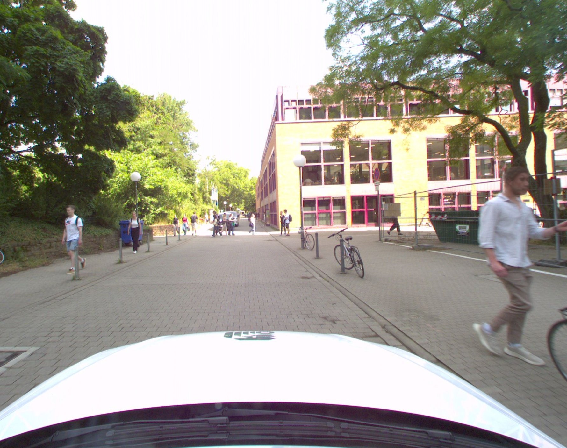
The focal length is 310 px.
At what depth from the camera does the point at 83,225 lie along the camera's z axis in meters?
8.15

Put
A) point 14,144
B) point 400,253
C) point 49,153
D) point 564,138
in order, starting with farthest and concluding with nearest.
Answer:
point 14,144, point 49,153, point 400,253, point 564,138

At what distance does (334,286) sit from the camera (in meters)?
6.65

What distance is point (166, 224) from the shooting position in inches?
948

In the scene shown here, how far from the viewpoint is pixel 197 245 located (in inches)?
622

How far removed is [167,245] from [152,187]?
29.8 feet

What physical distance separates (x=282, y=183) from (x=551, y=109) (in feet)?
66.4

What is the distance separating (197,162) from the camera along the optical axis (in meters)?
60.0

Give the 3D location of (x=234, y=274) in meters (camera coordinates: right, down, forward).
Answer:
(-1.30, 1.30, 8.00)

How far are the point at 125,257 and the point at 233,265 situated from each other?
479 centimetres

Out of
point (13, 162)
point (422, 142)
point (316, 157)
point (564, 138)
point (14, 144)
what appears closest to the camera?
point (564, 138)

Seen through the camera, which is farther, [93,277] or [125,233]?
[125,233]

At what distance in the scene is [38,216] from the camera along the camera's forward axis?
11255 millimetres

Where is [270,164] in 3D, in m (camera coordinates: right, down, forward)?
(-1.55, -6.51, 34.11)

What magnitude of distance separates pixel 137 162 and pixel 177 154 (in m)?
8.25

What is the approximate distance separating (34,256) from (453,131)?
18.1m

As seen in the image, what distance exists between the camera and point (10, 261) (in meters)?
8.76

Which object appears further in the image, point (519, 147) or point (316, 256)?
point (519, 147)

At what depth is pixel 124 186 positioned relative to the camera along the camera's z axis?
22.0 meters

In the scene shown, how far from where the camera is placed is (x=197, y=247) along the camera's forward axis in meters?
14.7

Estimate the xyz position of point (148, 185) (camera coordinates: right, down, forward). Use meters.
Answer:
(-10.79, -3.04, 23.39)

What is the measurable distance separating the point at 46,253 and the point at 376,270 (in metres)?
11.2

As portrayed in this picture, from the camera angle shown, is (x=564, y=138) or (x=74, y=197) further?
(x=74, y=197)
